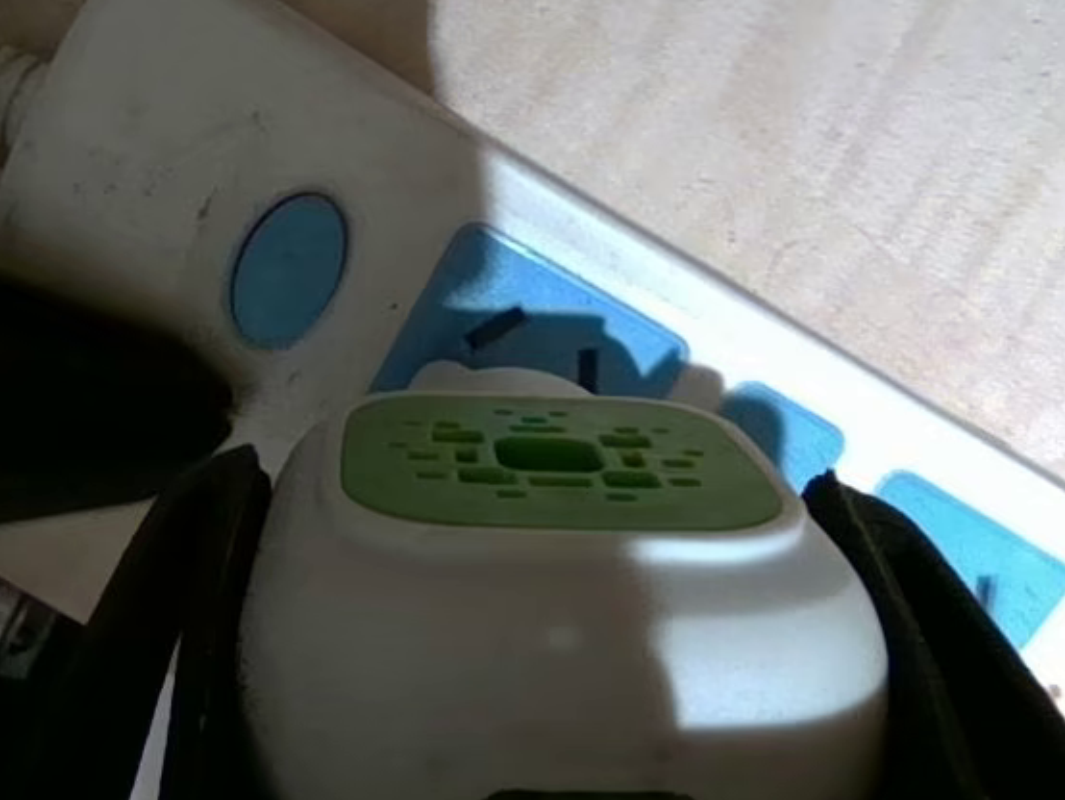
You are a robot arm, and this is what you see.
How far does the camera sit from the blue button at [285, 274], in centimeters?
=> 17.6 cm
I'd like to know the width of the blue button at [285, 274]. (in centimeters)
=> 1.5 cm
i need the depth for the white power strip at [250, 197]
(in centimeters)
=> 17.6 cm
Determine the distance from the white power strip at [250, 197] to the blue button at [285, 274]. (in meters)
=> 0.012 m
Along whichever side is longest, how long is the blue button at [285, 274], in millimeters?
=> 23 mm
